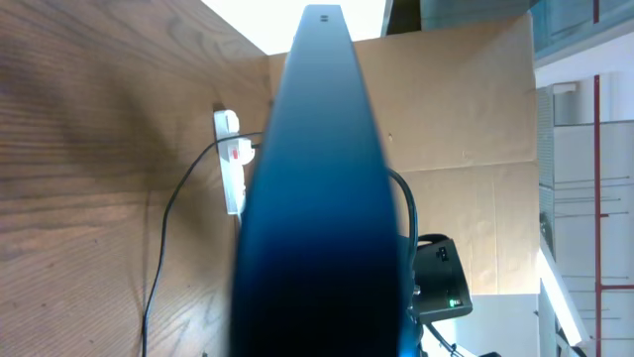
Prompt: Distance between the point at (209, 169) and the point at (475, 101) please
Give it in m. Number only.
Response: 0.744

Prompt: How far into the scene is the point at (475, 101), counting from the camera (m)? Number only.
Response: 0.907

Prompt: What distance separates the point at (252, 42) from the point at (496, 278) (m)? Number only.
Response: 0.988

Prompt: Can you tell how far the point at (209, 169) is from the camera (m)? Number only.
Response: 0.585

